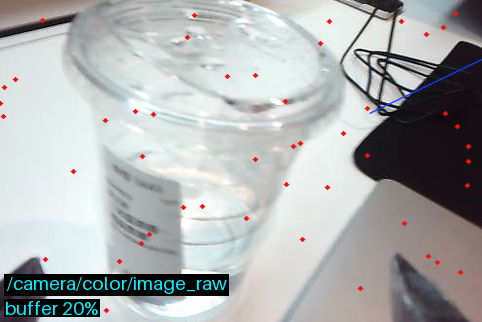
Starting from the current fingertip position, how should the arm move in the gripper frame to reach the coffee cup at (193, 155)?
Left by 0.9 centimetres, up by 0.3 centimetres, forward by 3.7 centimetres.
